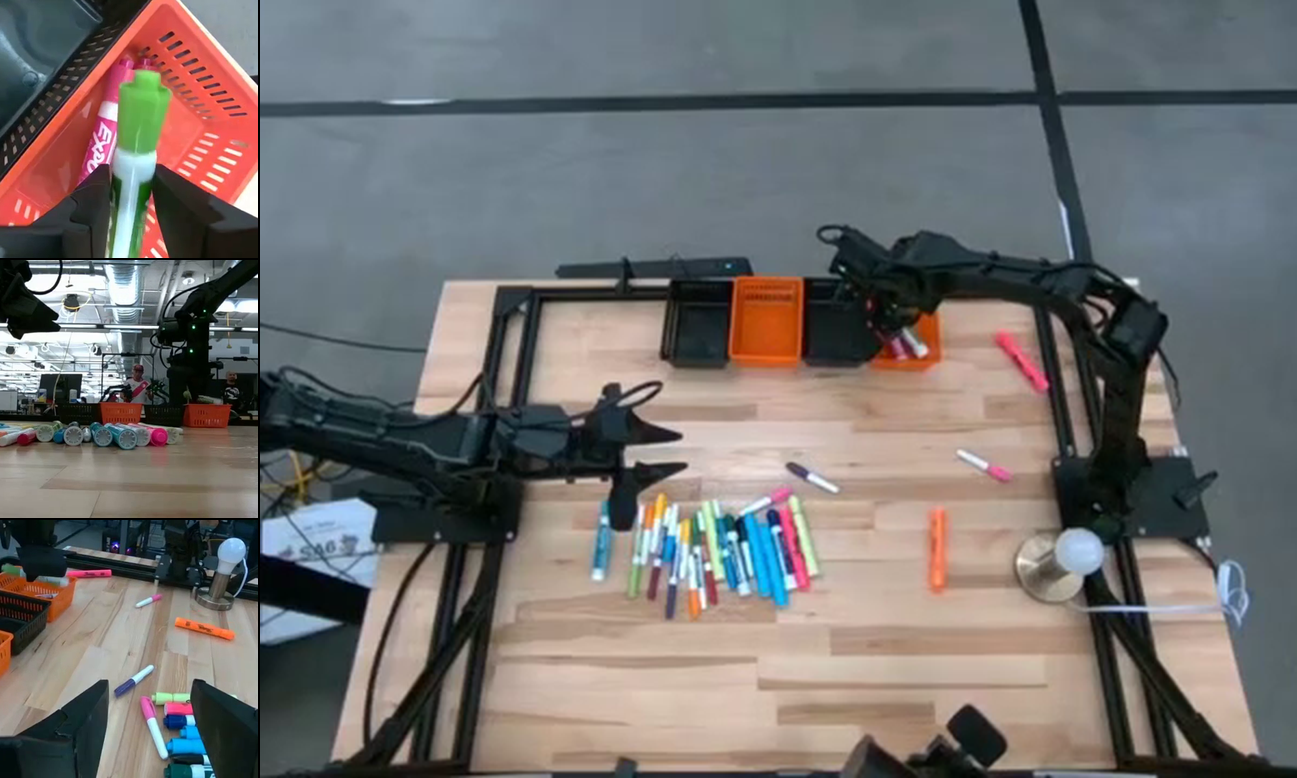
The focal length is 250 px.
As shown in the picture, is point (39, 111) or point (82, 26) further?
point (82, 26)

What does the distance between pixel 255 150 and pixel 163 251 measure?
86mm

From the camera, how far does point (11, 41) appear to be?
0.491 ft

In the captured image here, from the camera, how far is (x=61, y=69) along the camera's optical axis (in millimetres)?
161

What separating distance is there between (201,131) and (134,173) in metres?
0.124

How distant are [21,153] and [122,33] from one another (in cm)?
7.4

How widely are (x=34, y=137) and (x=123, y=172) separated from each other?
4.8 cm

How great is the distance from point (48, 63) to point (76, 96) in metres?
0.061

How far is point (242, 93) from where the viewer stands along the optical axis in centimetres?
15.2

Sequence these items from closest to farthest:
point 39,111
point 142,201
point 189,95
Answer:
point 142,201
point 39,111
point 189,95

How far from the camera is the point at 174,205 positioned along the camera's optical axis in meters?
0.079

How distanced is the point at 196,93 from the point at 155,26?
0.057m

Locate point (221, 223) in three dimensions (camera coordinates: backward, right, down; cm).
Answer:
(-6.0, 2.2, 2.2)

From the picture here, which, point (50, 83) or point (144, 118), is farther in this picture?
point (50, 83)

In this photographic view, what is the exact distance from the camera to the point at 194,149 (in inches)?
7.76

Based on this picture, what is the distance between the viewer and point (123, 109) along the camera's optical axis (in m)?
0.089

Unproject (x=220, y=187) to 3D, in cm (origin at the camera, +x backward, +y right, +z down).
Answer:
(-16.3, 5.8, 3.7)

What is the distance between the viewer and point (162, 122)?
0.092 meters

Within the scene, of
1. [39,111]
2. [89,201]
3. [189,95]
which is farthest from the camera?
[189,95]

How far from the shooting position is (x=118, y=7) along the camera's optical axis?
0.483 feet

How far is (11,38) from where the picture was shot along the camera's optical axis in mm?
149

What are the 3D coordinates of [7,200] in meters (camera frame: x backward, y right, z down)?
(-0.157, -0.081, 0.047)
